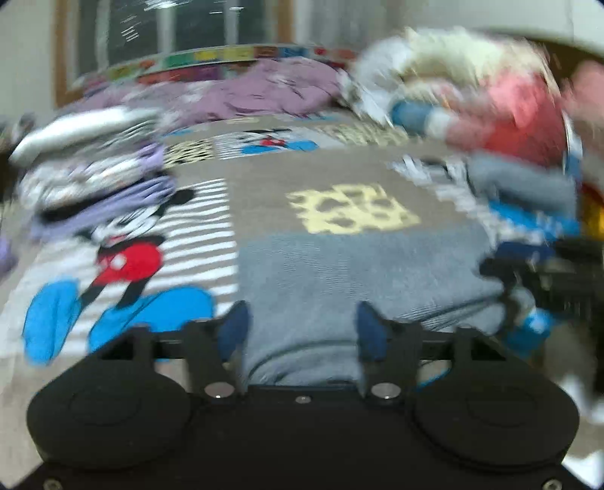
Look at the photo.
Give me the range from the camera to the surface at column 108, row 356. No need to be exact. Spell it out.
Seven centimetres.

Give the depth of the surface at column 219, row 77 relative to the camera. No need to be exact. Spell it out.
One hundred thirty-seven centimetres.

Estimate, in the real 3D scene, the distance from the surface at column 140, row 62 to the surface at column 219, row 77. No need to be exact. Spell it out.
Fifty centimetres.

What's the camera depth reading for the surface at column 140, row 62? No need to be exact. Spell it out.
One hundred fourteen centimetres.

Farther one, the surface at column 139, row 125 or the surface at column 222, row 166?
The surface at column 222, row 166.

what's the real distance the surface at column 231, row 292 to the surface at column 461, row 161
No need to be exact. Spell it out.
Sixty centimetres.

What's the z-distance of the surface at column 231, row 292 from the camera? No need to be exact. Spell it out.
Twenty-two centimetres.

